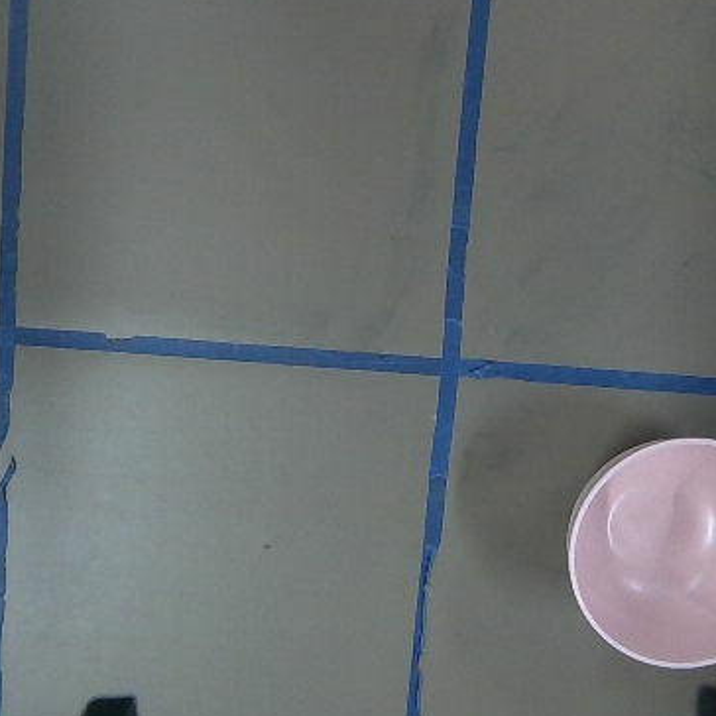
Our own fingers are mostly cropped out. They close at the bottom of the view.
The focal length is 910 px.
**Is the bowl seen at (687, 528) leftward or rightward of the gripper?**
Right.

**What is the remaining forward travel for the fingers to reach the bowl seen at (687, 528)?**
About 0.347 m.

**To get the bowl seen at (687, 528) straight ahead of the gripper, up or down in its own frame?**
Down.

